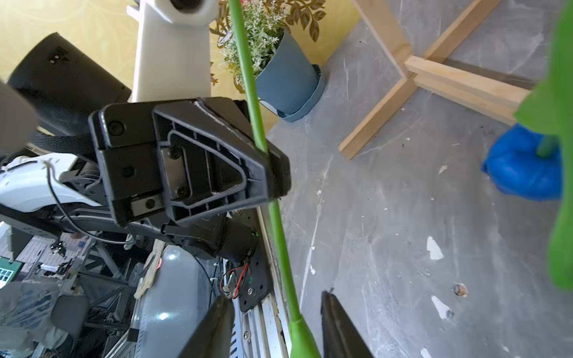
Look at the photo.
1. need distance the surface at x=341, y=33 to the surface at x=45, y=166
0.596m
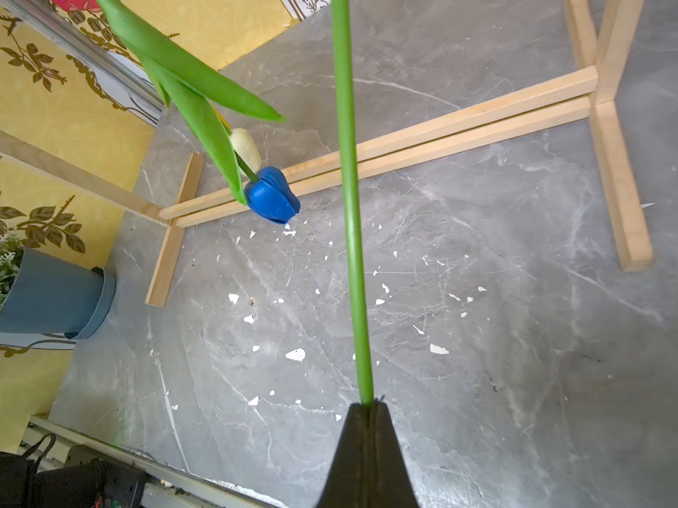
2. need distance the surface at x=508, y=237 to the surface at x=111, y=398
0.591m
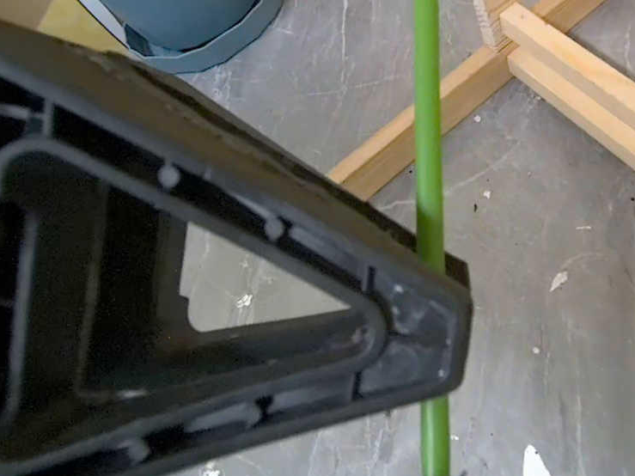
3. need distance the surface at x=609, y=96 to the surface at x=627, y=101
0.009m
